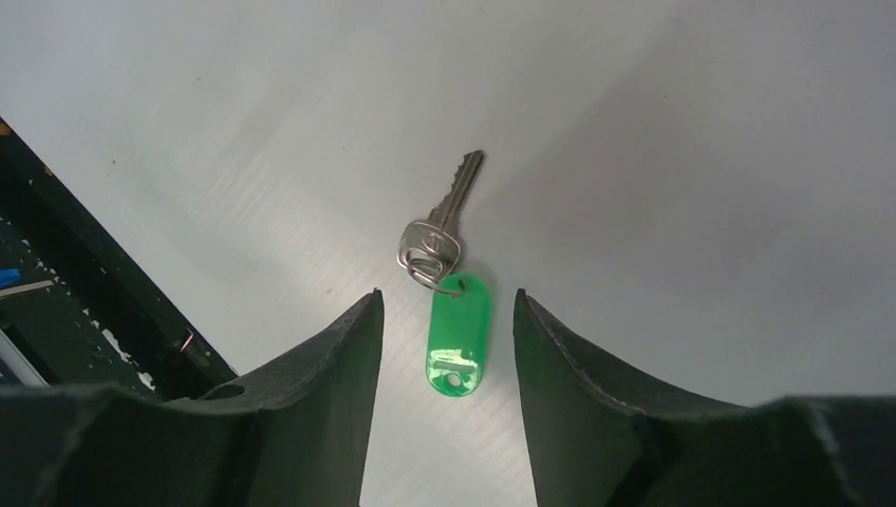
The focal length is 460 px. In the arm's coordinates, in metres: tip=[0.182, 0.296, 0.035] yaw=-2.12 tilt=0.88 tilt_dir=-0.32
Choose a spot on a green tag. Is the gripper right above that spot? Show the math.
Green tag: pixel (462, 308)
Where the gripper would land: (461, 297)
Error right in the picture ≈ 0.000 m
Error up in the picture ≈ -0.004 m
Picture right, in the arm's axes = (cos(yaw), sin(yaw)) = (cos(-2.12), sin(-2.12)) = (-0.522, -0.853)
Picture up, in the arm's axes = (-sin(yaw), cos(yaw)) = (0.853, -0.522)
Move = error right * picture right + error up * picture up = 0.000 * (-0.522, -0.853) + (-0.004) * (0.853, -0.522) = (-0.003, 0.002) m
New position = tip + move = (0.182, 0.296) + (-0.003, 0.002) = (0.179, 0.298) m
Length of the move = sqrt((-0.003)^2 + 0.002^2) = 0.004 m
Lined up (within 0.02 m)? 0.004 < 0.02, so yes
